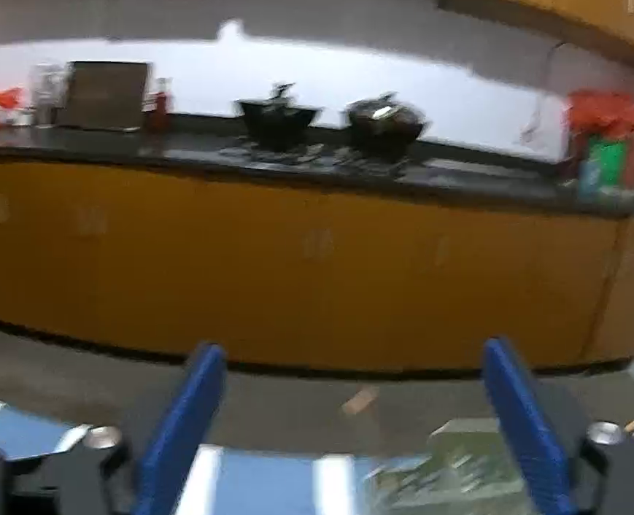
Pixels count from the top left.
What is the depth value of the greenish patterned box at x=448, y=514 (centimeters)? Approx. 24 centimeters.
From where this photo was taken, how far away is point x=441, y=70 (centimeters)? Approx. 180 centimeters.
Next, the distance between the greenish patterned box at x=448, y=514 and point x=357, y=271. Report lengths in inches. Approx. 49 inches.
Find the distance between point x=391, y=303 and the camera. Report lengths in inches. Approx. 60 inches.
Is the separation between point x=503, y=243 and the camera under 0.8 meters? No.
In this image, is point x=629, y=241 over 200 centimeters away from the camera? No.
